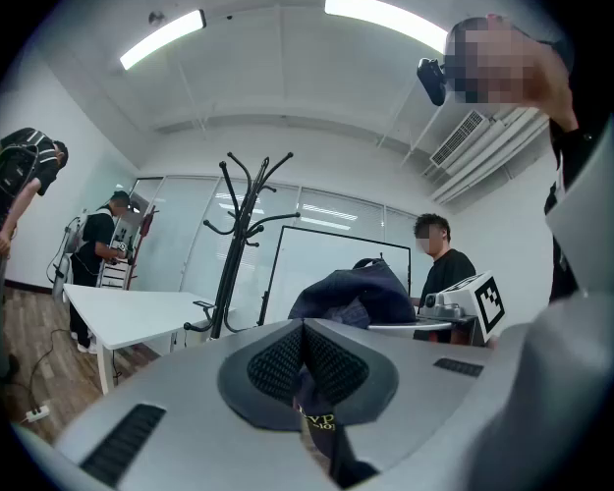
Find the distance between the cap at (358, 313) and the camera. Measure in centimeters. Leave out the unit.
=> 14.8
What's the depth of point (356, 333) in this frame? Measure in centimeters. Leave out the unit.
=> 8.3
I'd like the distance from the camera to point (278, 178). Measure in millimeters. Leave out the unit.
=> 1735
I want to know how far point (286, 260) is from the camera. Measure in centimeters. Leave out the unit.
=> 117.7
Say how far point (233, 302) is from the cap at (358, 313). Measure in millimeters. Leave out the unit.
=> 1532
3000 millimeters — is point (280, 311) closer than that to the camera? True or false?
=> true
